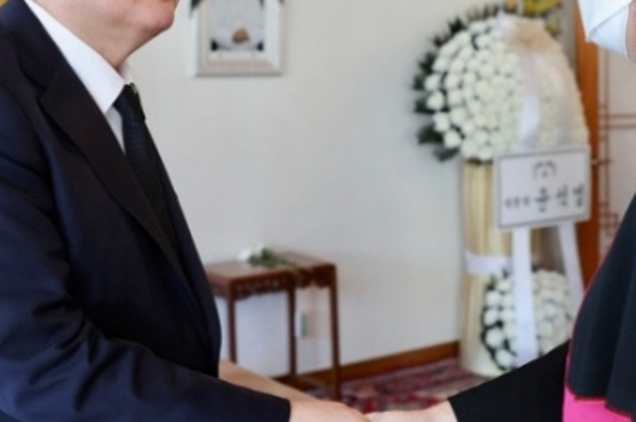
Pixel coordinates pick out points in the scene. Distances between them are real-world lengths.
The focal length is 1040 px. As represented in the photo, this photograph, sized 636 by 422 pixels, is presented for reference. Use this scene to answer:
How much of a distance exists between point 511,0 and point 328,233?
5.21ft

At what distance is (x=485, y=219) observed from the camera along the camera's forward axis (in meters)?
4.96

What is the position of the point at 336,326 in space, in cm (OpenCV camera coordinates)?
(8, 49, 446)

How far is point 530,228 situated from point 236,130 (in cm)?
144

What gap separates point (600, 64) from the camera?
5761 millimetres

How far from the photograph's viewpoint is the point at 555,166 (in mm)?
4848

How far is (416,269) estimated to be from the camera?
5173 mm

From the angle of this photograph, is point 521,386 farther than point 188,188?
No

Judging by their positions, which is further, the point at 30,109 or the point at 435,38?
the point at 435,38

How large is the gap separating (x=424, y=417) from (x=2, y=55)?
853 millimetres

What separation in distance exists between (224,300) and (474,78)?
151 cm

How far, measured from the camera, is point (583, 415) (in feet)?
4.16

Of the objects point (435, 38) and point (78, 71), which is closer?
point (78, 71)

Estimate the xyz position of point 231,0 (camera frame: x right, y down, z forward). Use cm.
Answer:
(-37, -90, 443)

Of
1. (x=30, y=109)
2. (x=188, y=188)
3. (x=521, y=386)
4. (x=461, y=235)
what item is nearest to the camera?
(x=30, y=109)

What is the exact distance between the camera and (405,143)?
16.6 feet

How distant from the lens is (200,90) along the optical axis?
442 centimetres

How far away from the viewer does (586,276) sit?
568 cm

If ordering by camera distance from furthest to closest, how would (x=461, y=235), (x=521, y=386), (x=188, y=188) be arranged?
(x=461, y=235), (x=188, y=188), (x=521, y=386)

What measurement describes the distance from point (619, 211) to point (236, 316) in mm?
2608

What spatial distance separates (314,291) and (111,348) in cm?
352

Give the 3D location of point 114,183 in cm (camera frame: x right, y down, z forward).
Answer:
(-26, -4, 137)

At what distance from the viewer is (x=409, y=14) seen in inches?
196
